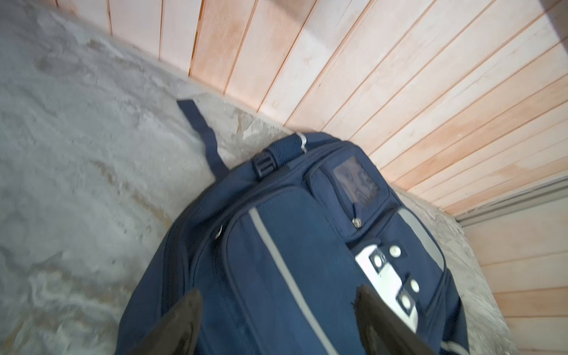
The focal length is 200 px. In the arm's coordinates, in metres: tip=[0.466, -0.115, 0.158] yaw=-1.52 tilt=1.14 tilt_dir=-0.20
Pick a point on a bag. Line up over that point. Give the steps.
Bag: pixel (300, 228)
Spot straight below the gripper: (220, 312)
Error right in the picture ≈ 0.079 m
Error up in the picture ≈ 0.080 m
Picture right, in the arm's axes = (cos(yaw), sin(yaw)) = (cos(-1.52), sin(-1.52)) = (0.051, -0.999)
Picture up, in the arm's axes = (-sin(yaw), cos(yaw)) = (0.999, 0.051)
Move = error right · picture right + error up · picture up = 0.079 · (0.051, -0.999) + 0.080 · (0.999, 0.051) = (0.084, -0.075) m
New position = tip + move = (0.466, -0.115) + (0.084, -0.075) = (0.550, -0.190) m
Distance to move = √(0.084² + (-0.075)²) = 0.113 m
Lined up before the move (within 0.02 m)? 0.113 ≥ 0.02, so no
